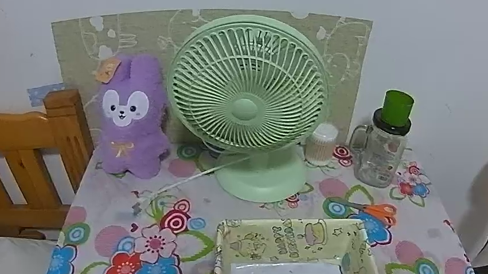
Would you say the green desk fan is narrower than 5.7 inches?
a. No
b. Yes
a
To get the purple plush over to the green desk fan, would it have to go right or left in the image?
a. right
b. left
a
